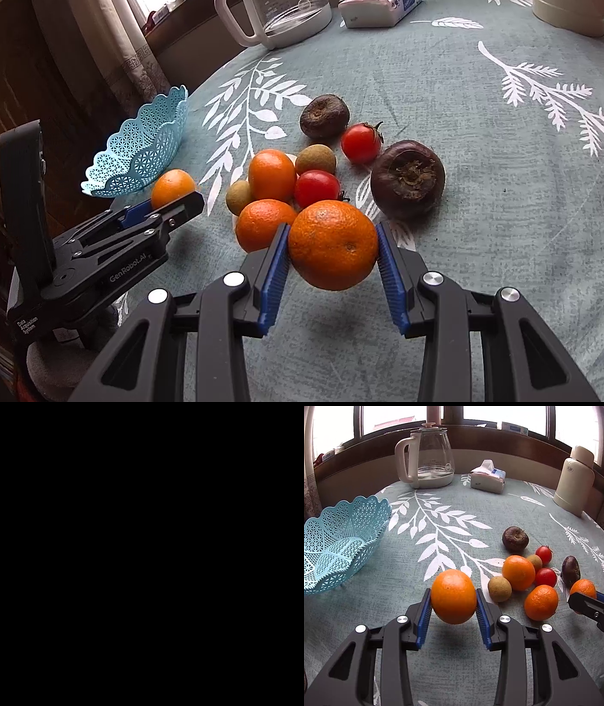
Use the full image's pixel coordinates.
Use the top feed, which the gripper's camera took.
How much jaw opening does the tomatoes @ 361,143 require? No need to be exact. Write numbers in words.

Thirty millimetres.

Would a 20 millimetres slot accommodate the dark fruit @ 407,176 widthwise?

Nope.

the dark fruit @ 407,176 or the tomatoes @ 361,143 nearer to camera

The dark fruit.

